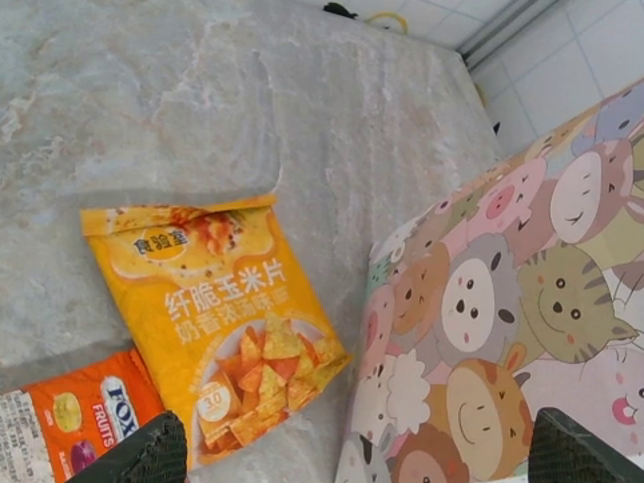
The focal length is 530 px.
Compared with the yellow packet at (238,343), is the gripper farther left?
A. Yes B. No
B.

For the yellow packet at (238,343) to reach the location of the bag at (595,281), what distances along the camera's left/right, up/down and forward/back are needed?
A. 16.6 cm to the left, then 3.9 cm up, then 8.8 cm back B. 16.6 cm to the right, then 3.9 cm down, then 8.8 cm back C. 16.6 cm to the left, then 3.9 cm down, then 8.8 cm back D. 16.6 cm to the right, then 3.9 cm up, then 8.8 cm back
D.

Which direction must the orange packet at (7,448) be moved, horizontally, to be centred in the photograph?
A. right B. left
A.

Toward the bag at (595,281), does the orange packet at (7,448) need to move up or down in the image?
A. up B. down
A.

